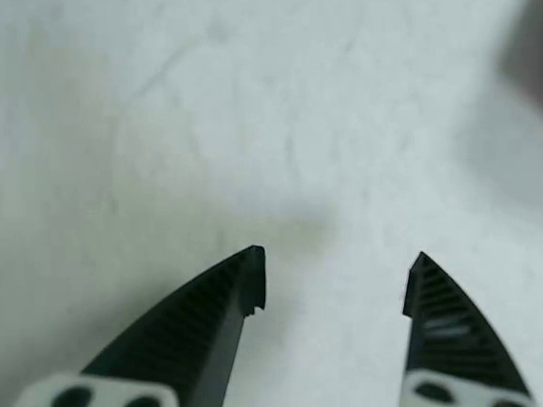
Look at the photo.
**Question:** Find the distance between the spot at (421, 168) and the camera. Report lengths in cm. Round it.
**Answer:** 17 centimeters

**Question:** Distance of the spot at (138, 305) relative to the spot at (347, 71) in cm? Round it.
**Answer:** 12 centimeters

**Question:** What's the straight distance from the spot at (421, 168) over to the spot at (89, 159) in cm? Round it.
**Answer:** 13 centimeters

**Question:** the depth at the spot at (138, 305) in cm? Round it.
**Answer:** 15 centimeters

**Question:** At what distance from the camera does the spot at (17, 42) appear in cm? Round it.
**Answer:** 16 centimeters

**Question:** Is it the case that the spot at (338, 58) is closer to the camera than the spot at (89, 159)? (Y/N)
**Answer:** N

